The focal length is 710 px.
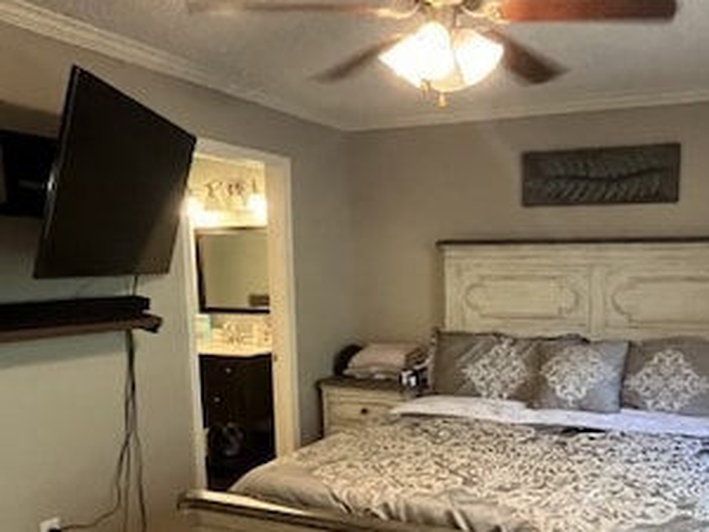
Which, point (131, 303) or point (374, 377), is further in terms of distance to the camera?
point (374, 377)

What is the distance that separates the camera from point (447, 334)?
394 cm

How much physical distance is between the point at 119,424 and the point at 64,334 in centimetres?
60

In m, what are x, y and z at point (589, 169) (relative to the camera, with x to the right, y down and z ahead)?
(1.33, -0.54, 3.92)

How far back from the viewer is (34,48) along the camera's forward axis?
2.99 metres

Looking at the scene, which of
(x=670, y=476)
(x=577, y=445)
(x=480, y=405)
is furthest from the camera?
(x=480, y=405)

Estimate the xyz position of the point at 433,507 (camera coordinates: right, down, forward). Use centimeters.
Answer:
(25, 75, 213)

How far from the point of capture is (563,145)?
4.03 meters

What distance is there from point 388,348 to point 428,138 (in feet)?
4.30

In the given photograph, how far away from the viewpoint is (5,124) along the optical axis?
9.45ft

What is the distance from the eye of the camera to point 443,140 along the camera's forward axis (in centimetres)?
443

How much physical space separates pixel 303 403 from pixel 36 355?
5.50 feet

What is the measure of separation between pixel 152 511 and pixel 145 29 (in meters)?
2.04

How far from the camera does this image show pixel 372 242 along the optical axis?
15.4 ft

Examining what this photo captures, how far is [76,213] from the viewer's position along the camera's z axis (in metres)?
2.54

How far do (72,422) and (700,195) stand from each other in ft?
10.4

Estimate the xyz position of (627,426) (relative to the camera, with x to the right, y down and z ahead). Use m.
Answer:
(1.19, 0.70, 2.89)

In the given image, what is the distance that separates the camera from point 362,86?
3783 mm

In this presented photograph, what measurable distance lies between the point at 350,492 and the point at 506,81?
7.39 feet

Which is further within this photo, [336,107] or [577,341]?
[336,107]

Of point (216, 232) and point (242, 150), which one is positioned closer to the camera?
point (242, 150)

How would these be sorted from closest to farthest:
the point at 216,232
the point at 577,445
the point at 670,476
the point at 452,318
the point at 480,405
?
the point at 670,476
the point at 577,445
the point at 480,405
the point at 452,318
the point at 216,232

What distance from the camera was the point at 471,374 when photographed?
3649 mm
